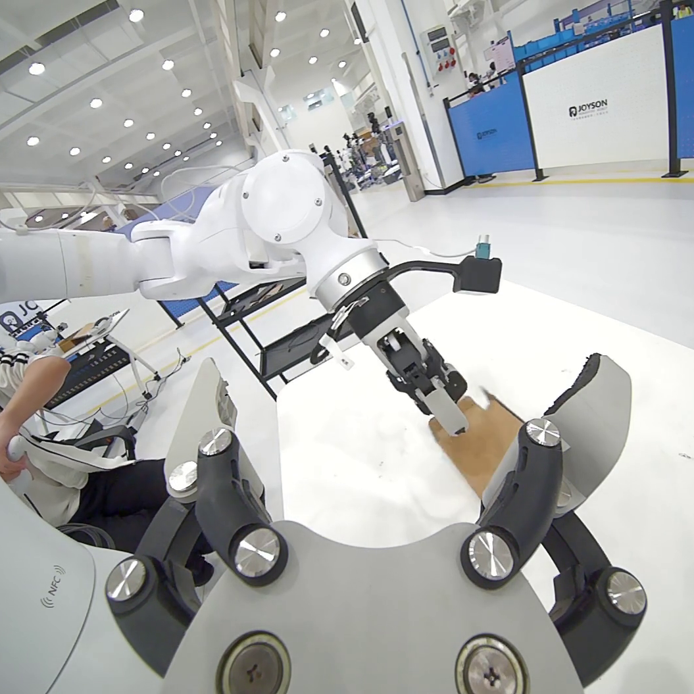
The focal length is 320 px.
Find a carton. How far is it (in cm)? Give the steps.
Pixel: (490, 445)
Edge pixels: (451, 461), (513, 414)
Size in the image = √((513 - 451)² + (461 - 414)²) = 78 px
Actual size ≈ 10.7 cm
Distance from the camera = focal length · actual size / size in the image = 320 · 10.7 / 78 = 43.9 cm
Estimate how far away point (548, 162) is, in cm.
323.9
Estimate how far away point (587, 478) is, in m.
0.075
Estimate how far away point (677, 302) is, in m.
1.347
